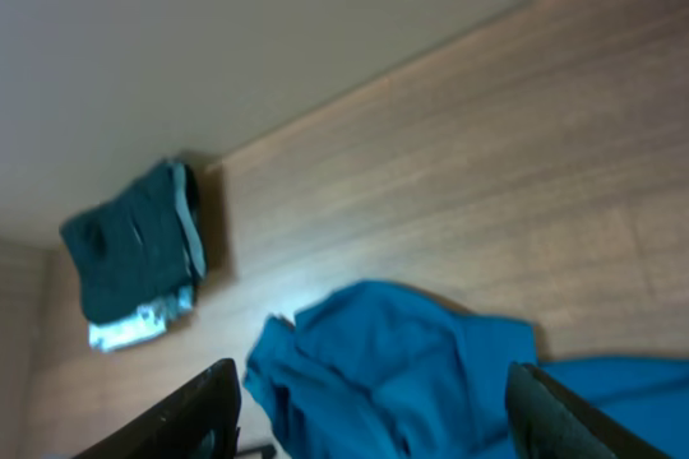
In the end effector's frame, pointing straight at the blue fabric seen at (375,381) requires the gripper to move down.
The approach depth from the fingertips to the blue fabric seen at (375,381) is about 283 mm.
